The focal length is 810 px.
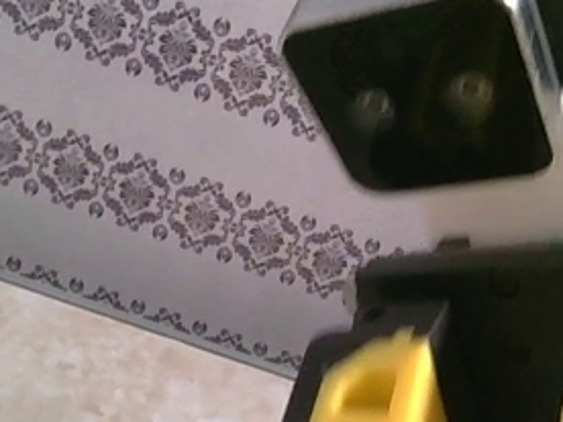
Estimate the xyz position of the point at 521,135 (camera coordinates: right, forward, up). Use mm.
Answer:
(42, 140, 13)

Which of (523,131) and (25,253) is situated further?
(25,253)

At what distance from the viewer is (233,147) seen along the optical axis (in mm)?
687

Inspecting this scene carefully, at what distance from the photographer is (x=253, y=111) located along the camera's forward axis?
2.214ft

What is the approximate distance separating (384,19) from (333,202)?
0.562 meters

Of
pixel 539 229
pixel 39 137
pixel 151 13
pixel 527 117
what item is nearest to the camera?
pixel 527 117

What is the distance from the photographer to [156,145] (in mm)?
694

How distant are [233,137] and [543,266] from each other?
54.5 centimetres

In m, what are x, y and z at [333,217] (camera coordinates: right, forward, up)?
(0.046, 0.698, -0.006)

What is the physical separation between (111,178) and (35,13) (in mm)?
146

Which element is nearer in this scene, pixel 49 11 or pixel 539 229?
pixel 539 229

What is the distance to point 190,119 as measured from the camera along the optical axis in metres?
0.683

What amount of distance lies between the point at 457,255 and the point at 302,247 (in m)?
0.546

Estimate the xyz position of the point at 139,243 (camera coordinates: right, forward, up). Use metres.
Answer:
(-0.126, 0.726, -0.030)

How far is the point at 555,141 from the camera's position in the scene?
0.463ft

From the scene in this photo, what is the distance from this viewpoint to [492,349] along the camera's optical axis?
0.535 ft

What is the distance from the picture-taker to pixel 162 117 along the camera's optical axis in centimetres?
68.5

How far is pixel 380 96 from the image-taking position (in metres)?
0.143

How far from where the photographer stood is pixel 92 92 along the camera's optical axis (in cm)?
68.6

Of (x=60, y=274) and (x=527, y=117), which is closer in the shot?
(x=527, y=117)

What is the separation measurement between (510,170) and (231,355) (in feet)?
1.977

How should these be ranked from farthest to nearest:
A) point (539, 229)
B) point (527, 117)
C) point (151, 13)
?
1. point (151, 13)
2. point (539, 229)
3. point (527, 117)

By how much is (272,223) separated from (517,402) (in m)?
0.544
